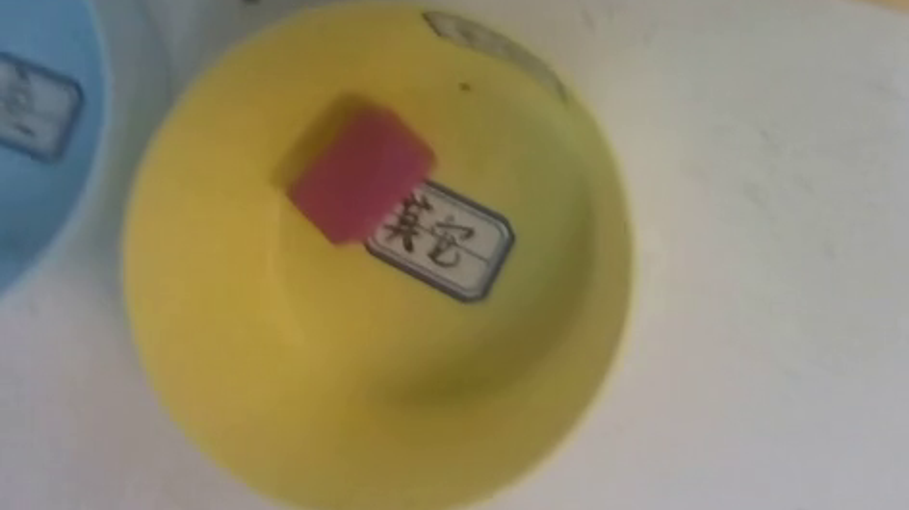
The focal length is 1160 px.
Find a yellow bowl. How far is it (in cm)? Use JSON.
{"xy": [343, 376], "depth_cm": 30.6}
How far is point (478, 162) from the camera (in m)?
0.302
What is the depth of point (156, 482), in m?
0.321
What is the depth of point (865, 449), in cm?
28.4
